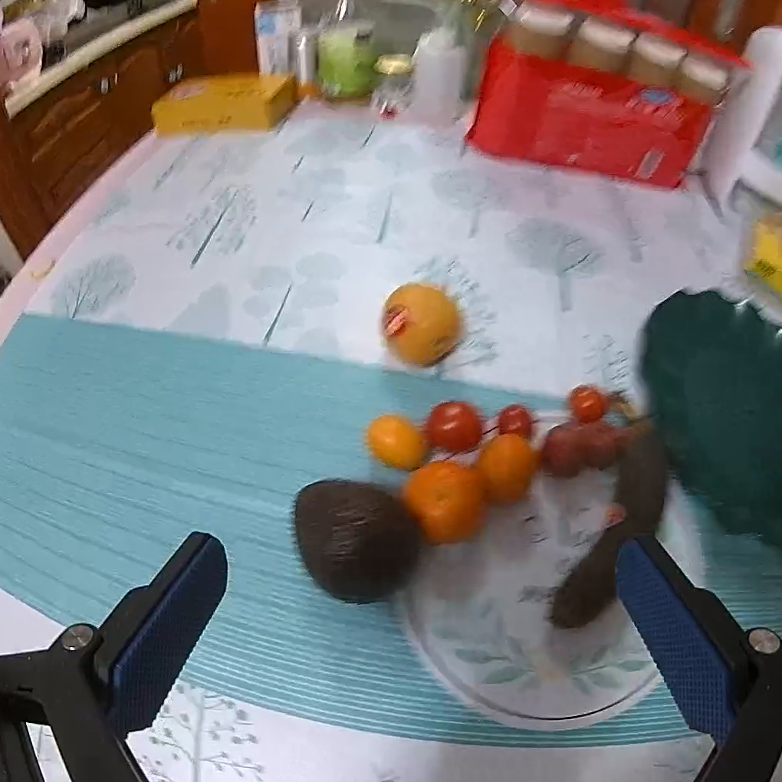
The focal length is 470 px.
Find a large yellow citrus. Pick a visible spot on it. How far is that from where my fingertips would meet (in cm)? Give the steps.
Where the fingertips would meet: pixel (415, 528), depth ≈ 13.1 cm
Large yellow citrus: pixel (420, 323), depth ≈ 28.6 cm
Ahead = object depth - fingertip depth = 28.6 - 13.1 = 15.5 cm
Right of the fingertips ≈ 0.3 cm
Down from the fingertips ≈ -8.4 cm
Straight-line distance = √(ahead² + right² + down²) = √(15.5² + 0.3² + (-8.4)²) = 17.6 cm
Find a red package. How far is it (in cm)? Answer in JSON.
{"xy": [548, 112], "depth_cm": 40.7}
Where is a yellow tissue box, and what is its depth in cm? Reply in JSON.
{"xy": [250, 102], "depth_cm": 45.8}
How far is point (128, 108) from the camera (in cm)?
113.8
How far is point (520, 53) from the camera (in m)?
0.350
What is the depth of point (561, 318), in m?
0.353
